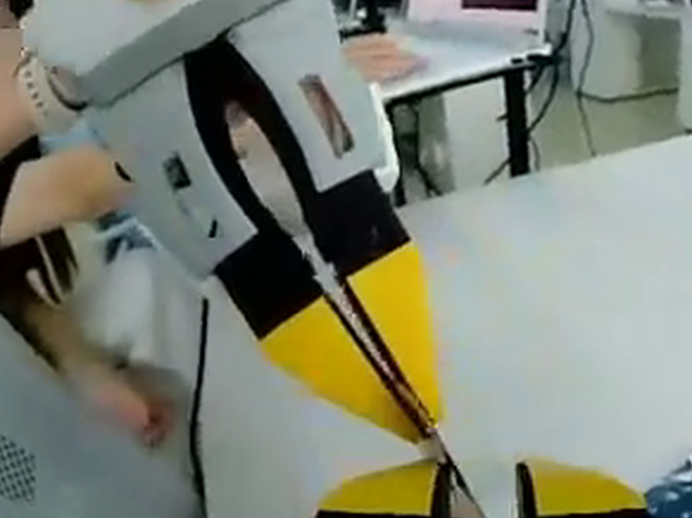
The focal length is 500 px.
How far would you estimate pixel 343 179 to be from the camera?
0.445 ft

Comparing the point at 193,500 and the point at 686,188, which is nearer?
the point at 193,500

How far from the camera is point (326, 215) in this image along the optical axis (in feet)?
0.442

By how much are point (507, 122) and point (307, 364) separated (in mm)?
734

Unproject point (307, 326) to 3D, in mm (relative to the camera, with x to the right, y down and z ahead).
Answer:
(-10, 17, 126)

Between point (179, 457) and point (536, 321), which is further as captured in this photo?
point (536, 321)

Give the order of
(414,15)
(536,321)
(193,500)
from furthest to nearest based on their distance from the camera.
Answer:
(414,15), (536,321), (193,500)

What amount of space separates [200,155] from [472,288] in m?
0.281

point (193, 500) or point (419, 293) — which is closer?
point (419, 293)

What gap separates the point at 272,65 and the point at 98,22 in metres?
0.054

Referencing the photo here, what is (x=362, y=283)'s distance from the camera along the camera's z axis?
0.130 metres

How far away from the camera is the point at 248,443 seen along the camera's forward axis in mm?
290

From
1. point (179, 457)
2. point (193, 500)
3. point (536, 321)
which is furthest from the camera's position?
point (536, 321)

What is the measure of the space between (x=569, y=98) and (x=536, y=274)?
3395 millimetres

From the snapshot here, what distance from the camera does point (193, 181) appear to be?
0.436ft

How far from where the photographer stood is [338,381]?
12.5 cm

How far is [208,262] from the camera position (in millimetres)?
131

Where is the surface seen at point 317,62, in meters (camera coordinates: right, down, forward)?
(-0.010, -0.056, 0.139)

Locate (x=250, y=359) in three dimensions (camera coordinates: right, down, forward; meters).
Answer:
(-0.072, 0.072, 0.360)

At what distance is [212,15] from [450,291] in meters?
0.295

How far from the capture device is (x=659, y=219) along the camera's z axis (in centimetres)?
39.8

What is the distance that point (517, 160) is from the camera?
0.769 m

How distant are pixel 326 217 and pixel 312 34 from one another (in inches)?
2.18
